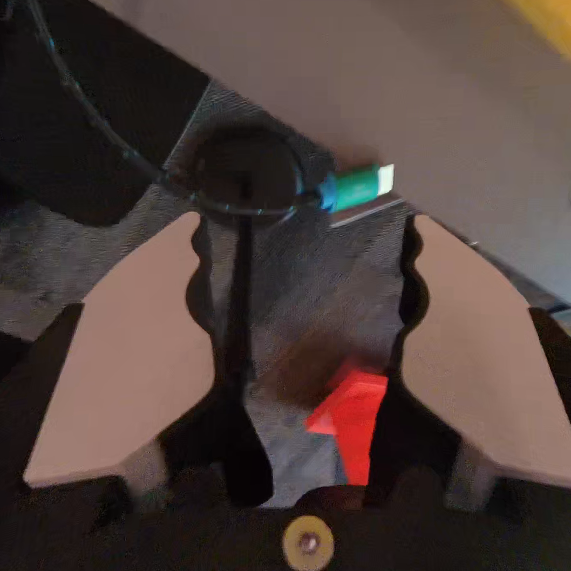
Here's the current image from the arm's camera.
How far away from the viewer does the point at (395, 102) sit? In millimeters, please. Digits only.
Answer:
189
quick q: the point at (307, 458) farther from cam than the point at (169, 410)?
Answer:
yes
Camera distance of the point at (20, 115)? In millimeters, please. Digits only.
Answer:
244
What distance is the point at (337, 427) from the camera at? In millimeters, please. Digits only.
Answer:
1302
Length of the straight line joining the point at (337, 427) and the point at (111, 321)? In millimeters, please. Digits only.
Answer:
1291
